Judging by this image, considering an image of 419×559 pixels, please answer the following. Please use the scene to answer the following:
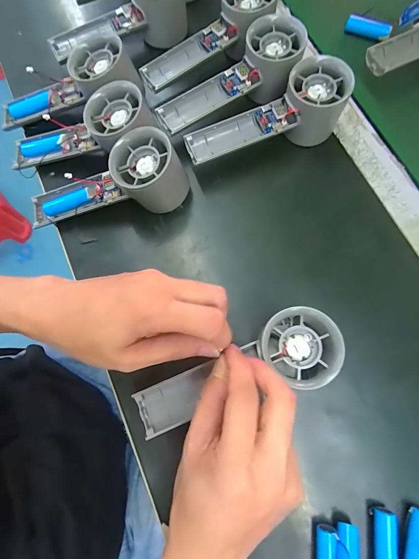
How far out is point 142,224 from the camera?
0.31 m

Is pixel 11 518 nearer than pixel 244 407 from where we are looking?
No

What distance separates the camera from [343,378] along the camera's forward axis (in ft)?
0.91

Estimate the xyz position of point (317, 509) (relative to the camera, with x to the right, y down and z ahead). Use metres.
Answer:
(0.084, 0.179, 0.238)

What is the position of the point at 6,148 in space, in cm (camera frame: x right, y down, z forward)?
(-98.4, -63.5, 147.7)

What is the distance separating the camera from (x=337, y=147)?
323 millimetres

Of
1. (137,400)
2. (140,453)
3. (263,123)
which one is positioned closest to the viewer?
(137,400)

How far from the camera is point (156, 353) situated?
20.5cm

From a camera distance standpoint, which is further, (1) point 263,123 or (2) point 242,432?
(1) point 263,123

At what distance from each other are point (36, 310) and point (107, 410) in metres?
0.27

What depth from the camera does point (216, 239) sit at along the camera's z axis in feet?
1.01

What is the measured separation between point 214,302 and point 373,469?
0.635ft

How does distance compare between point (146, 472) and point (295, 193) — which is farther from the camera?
point (295, 193)

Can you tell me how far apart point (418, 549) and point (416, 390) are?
11.0cm

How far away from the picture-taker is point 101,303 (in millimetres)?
197

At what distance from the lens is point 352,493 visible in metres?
0.24

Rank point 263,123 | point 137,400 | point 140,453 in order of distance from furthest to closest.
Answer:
point 263,123 > point 140,453 > point 137,400

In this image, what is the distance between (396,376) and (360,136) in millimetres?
242

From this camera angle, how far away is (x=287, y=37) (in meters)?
0.30

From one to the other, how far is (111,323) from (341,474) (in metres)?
0.22

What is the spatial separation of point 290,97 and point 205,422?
29.1cm

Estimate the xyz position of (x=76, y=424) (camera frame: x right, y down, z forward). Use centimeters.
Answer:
(-16.2, 17.7, 37.2)

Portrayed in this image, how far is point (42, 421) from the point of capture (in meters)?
0.34
